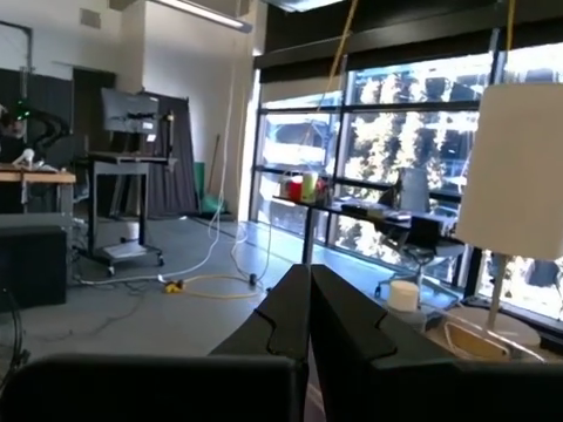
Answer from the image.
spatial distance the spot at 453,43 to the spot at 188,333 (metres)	3.08
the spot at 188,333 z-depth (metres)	2.23
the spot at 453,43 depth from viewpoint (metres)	3.21
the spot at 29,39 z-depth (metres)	2.99
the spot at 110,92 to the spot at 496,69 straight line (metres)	3.03
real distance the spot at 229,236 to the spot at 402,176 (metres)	2.21
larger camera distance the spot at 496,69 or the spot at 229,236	spot at 229,236
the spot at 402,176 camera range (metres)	3.33
